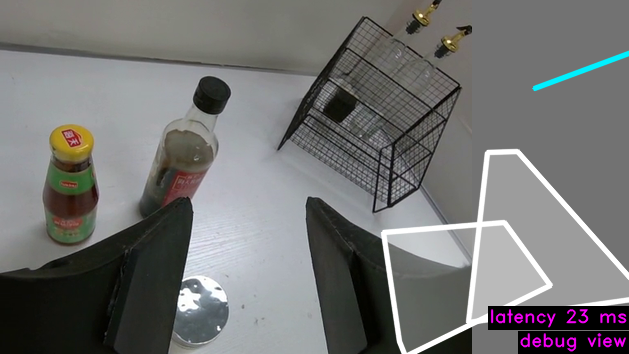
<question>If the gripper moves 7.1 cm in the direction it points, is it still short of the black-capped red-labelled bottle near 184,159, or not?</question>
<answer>Yes.</answer>
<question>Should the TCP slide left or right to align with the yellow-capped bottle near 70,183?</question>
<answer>Left.</answer>
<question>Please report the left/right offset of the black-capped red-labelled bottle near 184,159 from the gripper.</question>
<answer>7.4 cm to the left.</answer>
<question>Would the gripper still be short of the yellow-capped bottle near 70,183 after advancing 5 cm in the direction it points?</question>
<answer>Yes.</answer>
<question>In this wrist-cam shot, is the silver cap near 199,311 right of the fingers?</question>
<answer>No.</answer>
